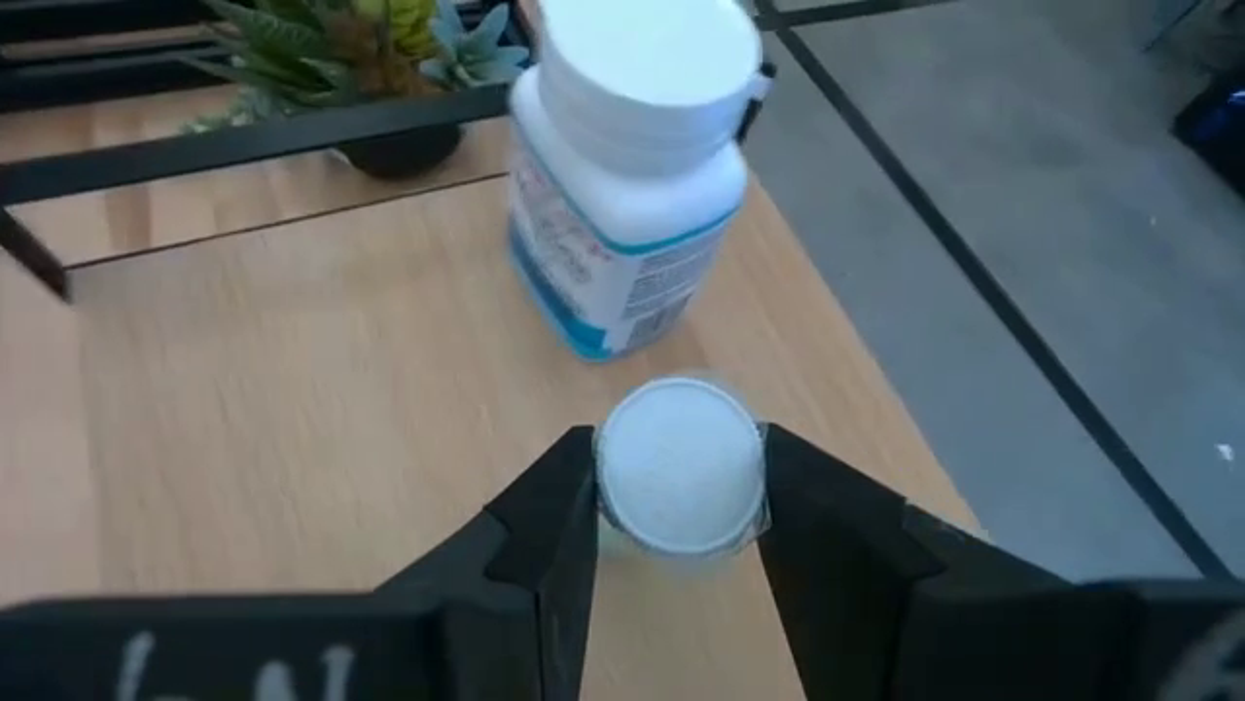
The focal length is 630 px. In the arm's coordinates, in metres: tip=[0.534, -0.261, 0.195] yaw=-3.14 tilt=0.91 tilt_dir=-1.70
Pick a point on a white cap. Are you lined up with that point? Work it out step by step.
White cap: pixel (677, 464)
Going straight down, the gripper lands at: (681, 451)
Offset right in the image ≈ -0.004 m
Offset up in the image ≈ -0.007 m
Image right, in the arm's axes = (cos(yaw), sin(yaw)) = (cos(-3.14), sin(-3.14)) = (-1.000, -0.002)
Image up, in the arm's axes = (-sin(yaw), cos(yaw)) = (0.002, -1.000)
Move = offset right · image right + offset up · image up = -0.004 · (-1.000, -0.002) + (-0.007) · (0.002, -1.000) = (0.004, 0.007) m
Target = tip + move = (0.534, -0.261) + (0.004, 0.007) = (0.538, -0.254) m
Length of the move = √(0.004² + 0.007²) = 0.008 m
Lined up (within 0.02 m)? 0.008 < 0.02, so yes
